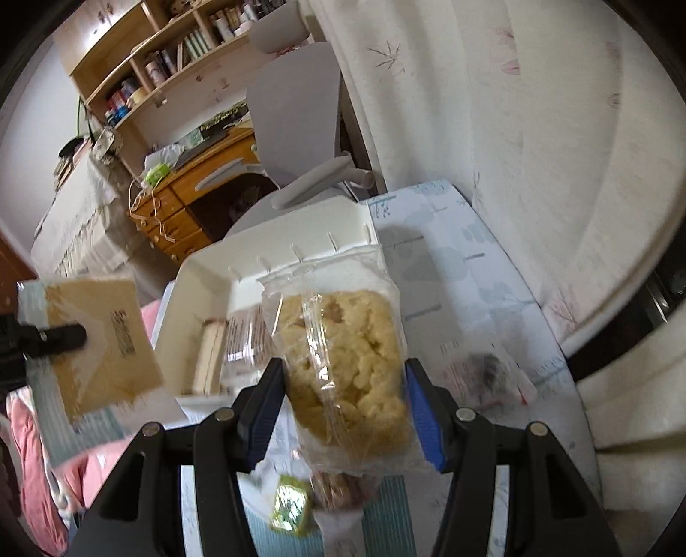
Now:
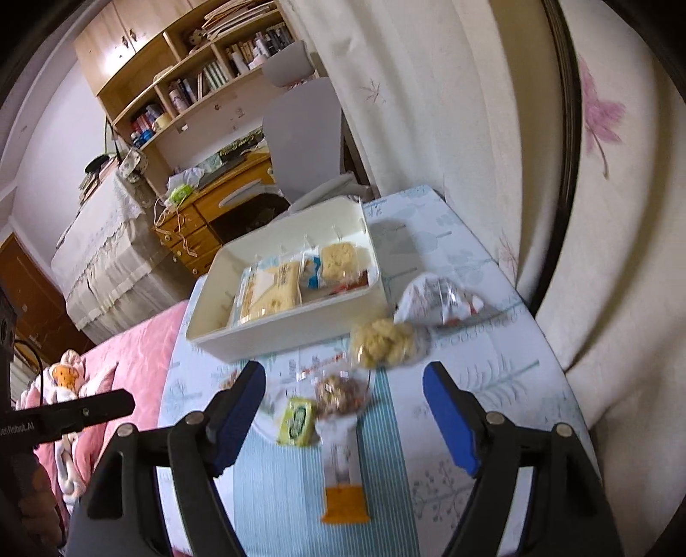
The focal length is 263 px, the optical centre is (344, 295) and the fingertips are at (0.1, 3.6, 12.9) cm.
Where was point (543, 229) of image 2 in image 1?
[622, 300]
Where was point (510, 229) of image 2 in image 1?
[587, 293]
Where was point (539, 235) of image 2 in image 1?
[615, 304]
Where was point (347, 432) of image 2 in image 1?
[351, 527]
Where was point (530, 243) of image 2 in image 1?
[601, 310]
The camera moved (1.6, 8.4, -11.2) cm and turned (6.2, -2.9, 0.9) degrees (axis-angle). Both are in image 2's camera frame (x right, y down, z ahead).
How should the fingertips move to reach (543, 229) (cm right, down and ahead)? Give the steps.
Match in image 1: (622, 300)
Lens distortion: too large to triangulate
Depth ≈ 21.8 cm
Right of the camera ≈ 21.5 cm
Down from the camera ≈ -7.1 cm
From the fingertips = (right, down, depth) − fingertips = (21.5, -7.1, 21.8) − (0.1, 3.6, 12.9) = (21.4, -10.7, 8.9) cm
If I closed now, would that point be between the fingertips? no
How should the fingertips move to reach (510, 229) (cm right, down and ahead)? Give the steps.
Match in image 1: (587, 293)
Lens distortion: too large to triangulate
Depth ≈ 24.5 cm
Right of the camera ≈ 18.7 cm
Down from the camera ≈ -7.4 cm
From the fingertips = (right, down, depth) − fingertips = (18.7, -7.4, 24.5) − (0.1, 3.6, 12.9) = (18.6, -11.0, 11.6) cm
If I closed now, would that point be between the fingertips? no
